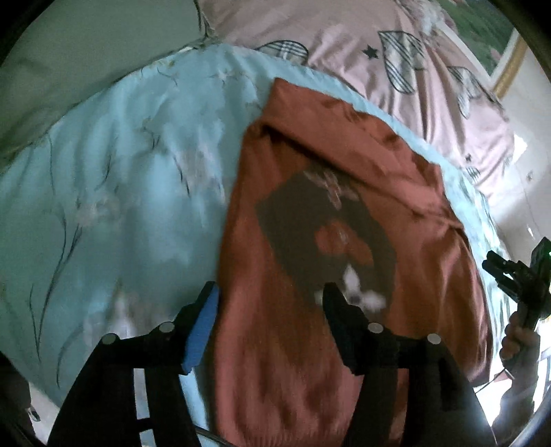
- Work out how far the spot at 235,246 is from the camera's viewpoint. Report lengths in centimetres.
- Approximately 14.6 centimetres
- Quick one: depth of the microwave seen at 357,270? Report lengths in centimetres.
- Not visible
- Point to the blue floral bedspread, then give the depth in centimetres.
- 120,171, 15.0 centimetres
